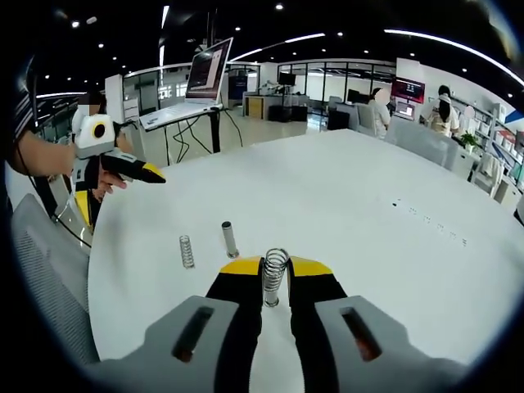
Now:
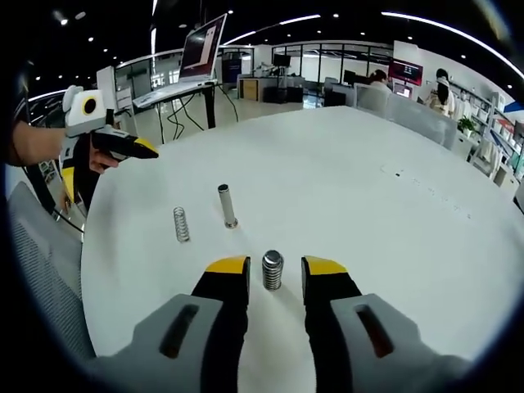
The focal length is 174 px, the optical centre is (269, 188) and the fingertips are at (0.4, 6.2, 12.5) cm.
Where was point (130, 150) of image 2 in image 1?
[138, 174]
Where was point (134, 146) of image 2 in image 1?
[142, 171]
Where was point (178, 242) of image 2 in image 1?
[184, 267]
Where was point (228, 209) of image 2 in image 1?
[230, 242]
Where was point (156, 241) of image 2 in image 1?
[163, 265]
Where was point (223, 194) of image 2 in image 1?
[226, 230]
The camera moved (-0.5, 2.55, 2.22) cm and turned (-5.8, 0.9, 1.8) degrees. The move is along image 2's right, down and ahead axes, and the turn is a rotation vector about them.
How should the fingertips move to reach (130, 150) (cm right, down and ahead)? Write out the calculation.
Match in image 1: (138, 174)
Lens distortion: too large to triangulate
Depth ≈ 19.0 cm
Right of the camera ≈ -20.4 cm
Down from the camera ≈ -5.6 cm
Offset = (right, down, depth) - fingertips = (-20.4, -5.6, 19.0) - (0.4, 6.2, 12.5) = (-20.8, -11.8, 6.5) cm
Is that point where the fingertips would close? no
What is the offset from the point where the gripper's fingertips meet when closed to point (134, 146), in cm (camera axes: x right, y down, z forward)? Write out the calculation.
Match in image 1: (142, 171)
Lens distortion: too large to triangulate
Depth ≈ 19.1 cm
Right of the camera ≈ -19.6 cm
Down from the camera ≈ -6.0 cm
Offset = (right, down, depth) - fingertips = (-19.6, -6.0, 19.1) - (0.4, 6.2, 12.5) = (-20.0, -12.2, 6.6) cm
Is that point where the fingertips would close? no
